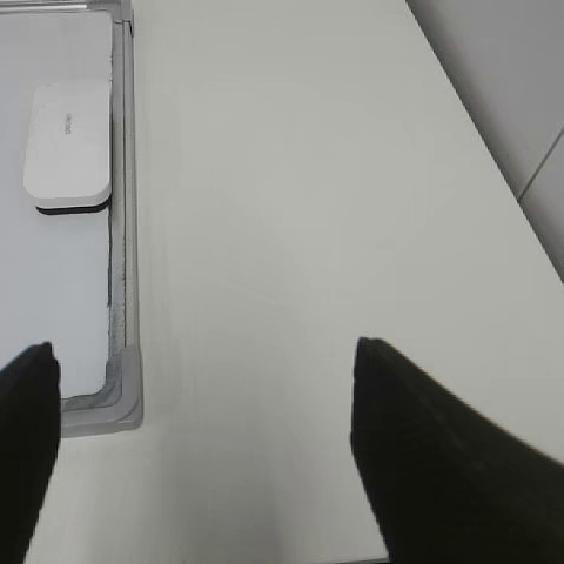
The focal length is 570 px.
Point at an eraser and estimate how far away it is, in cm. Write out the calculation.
Location: (69, 143)
Edges: (27, 145), (111, 145)
Span in pixels = 111 - 27 = 84 px
Real span ≈ 6.5 cm
Distance from the camera = focal length * real span / span in pixels = 570 * 6.5 / 84 = 44.1 cm
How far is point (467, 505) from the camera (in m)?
0.075
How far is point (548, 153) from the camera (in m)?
0.438
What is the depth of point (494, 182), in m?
0.449
